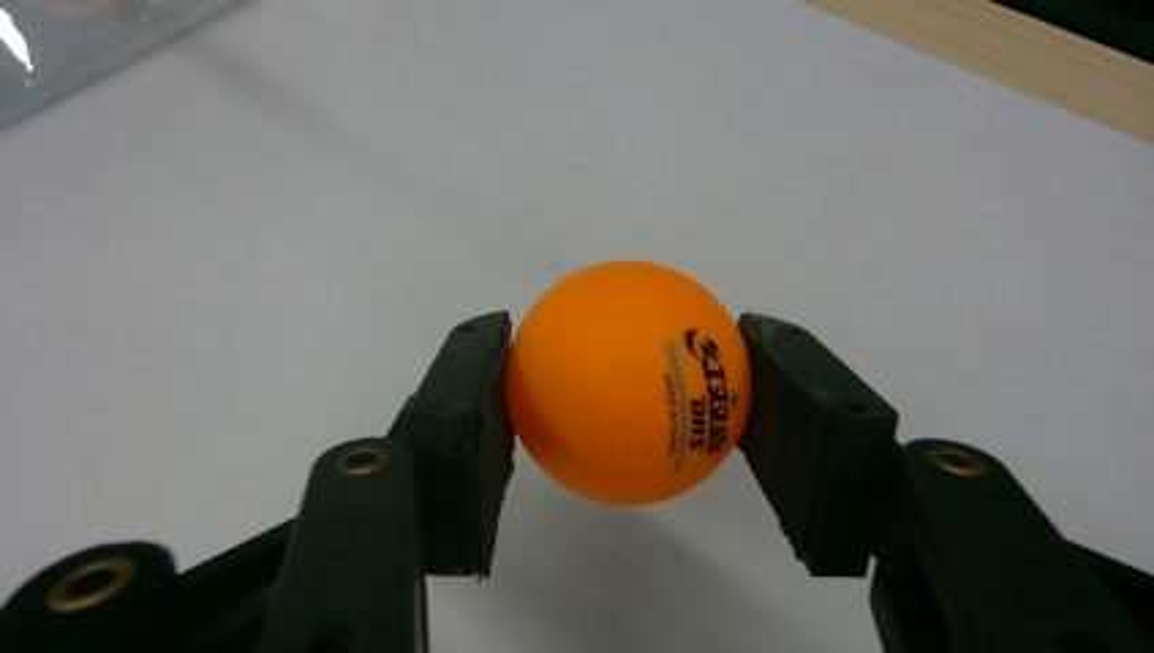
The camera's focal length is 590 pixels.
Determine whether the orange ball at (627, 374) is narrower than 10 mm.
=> no
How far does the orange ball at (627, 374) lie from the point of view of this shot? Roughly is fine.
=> The orange ball at (627, 374) sits about 7 cm away.
